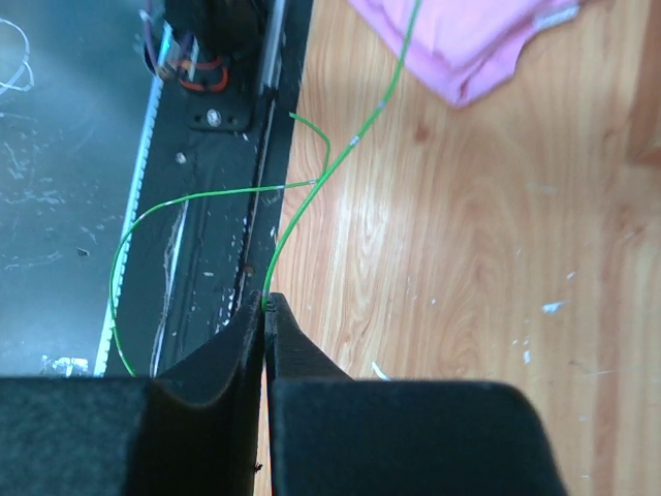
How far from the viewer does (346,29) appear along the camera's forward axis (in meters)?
0.422

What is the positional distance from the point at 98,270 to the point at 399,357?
301 mm

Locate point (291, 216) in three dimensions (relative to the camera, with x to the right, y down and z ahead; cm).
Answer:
(-3.6, -2.9, 40.3)

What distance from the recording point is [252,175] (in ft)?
1.366

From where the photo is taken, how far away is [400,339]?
1.217ft

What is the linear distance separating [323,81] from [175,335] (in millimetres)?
276

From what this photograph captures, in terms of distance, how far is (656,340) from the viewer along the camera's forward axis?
342mm

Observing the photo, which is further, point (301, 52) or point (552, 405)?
point (301, 52)

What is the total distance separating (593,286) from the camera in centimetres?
35.4

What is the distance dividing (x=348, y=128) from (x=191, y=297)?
212 millimetres

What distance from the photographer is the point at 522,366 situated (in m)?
0.354

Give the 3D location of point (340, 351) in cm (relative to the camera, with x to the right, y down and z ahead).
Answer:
(0.7, 8.7, 37.7)

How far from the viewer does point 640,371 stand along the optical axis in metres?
0.341

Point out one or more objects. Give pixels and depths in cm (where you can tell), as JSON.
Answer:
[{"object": "green cable", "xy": [281, 244]}, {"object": "black rail", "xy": [208, 207], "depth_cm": 41.6}]

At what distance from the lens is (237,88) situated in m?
0.422

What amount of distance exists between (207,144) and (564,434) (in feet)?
1.264

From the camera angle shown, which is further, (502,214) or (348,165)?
(348,165)

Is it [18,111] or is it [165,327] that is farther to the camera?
[18,111]
